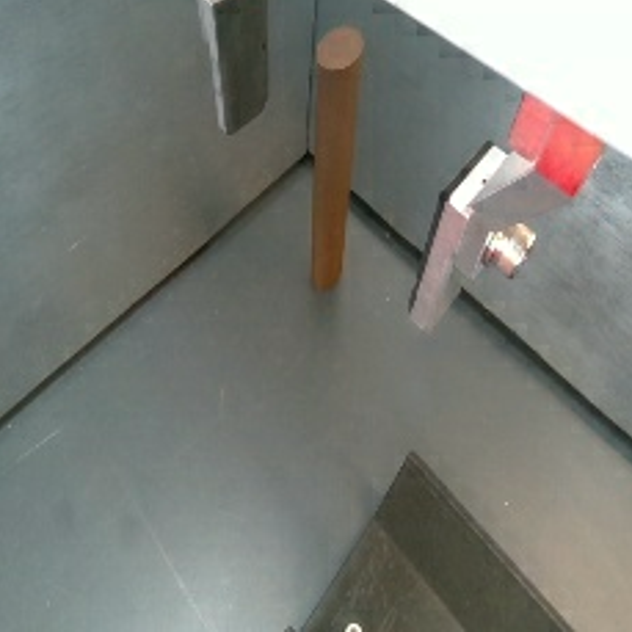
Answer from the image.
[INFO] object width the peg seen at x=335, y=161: 2.4 centimetres
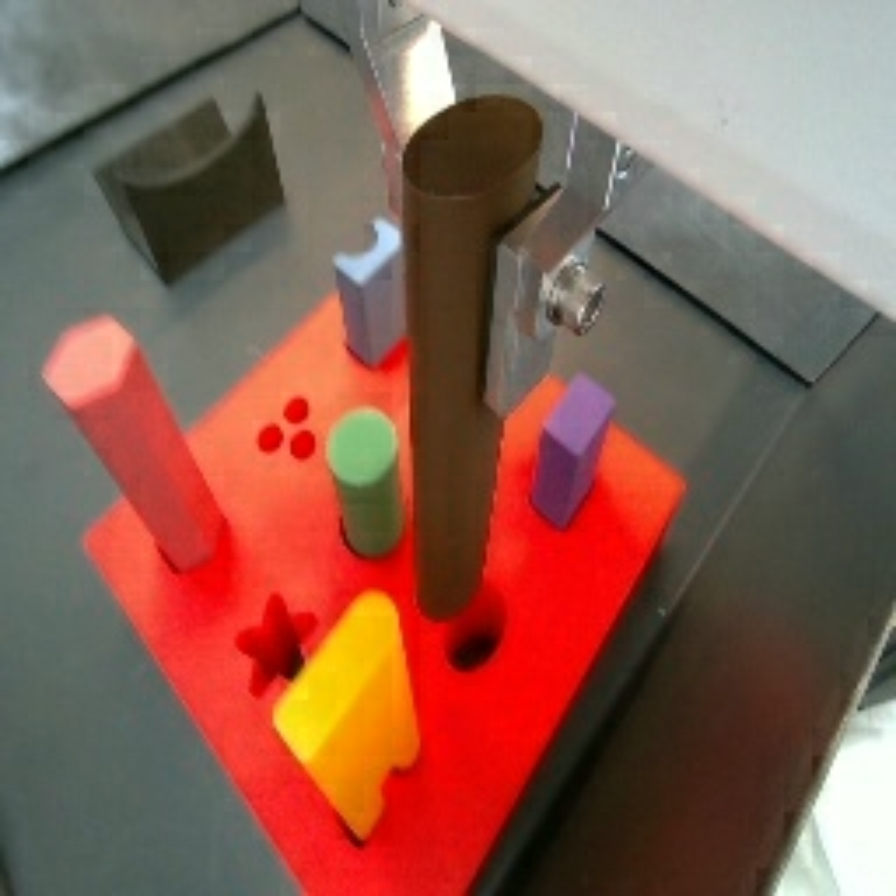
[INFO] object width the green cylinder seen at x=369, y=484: 2.7 centimetres
